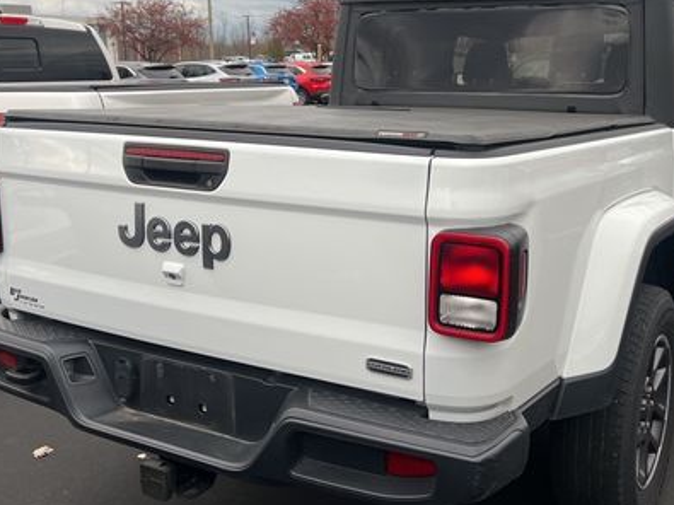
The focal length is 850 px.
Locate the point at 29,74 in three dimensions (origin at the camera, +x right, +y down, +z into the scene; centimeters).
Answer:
(-233, -136, 661)

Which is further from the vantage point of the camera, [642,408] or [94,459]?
[94,459]

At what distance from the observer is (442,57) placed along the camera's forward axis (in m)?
4.35

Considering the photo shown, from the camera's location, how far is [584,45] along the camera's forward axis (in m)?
3.91

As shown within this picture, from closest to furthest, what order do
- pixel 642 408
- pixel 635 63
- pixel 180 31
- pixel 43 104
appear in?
pixel 642 408 < pixel 635 63 < pixel 43 104 < pixel 180 31

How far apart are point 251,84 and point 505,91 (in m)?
2.85

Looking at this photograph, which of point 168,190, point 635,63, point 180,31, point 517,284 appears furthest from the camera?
point 180,31

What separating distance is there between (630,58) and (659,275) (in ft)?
3.34

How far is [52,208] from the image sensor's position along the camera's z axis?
300cm

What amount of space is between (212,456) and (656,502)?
1.79 meters

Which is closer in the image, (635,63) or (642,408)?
(642,408)

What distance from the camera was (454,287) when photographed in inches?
85.9

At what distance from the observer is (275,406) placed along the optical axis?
8.43ft

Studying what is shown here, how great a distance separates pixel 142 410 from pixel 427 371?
3.56 feet

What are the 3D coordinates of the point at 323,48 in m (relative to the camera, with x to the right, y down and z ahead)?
(-0.88, -13.24, 54.77)

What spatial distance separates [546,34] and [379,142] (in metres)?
2.08

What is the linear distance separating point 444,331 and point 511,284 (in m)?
0.22

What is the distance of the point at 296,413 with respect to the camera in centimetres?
239

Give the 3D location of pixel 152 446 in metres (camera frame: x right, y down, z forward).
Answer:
(-0.56, 0.59, 2.68)

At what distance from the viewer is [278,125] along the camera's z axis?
8.52 feet

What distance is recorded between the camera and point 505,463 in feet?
7.32

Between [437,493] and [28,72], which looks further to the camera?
[28,72]

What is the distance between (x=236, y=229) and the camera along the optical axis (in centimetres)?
253
